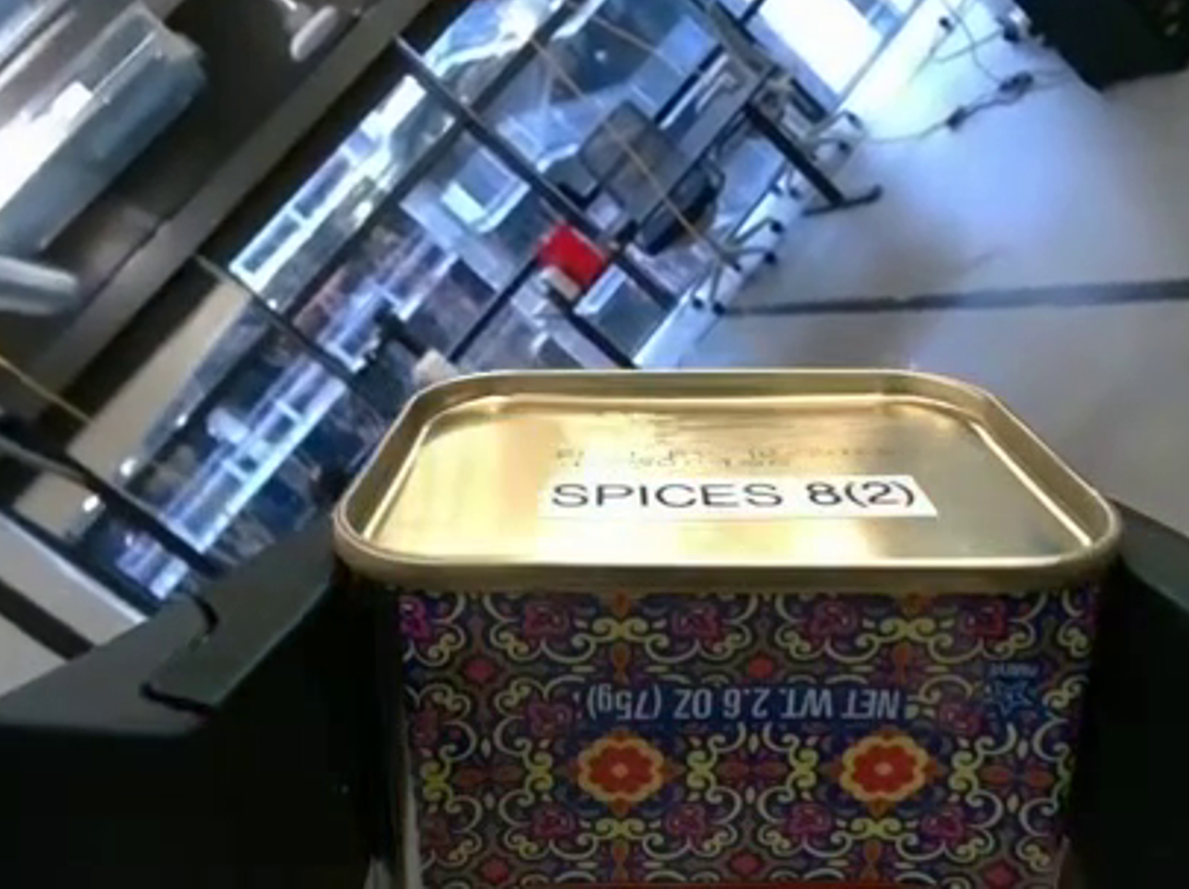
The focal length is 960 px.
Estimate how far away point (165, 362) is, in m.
4.638
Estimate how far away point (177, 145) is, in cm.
453.4
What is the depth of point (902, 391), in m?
0.108
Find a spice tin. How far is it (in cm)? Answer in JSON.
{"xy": [738, 576], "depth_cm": 7.6}
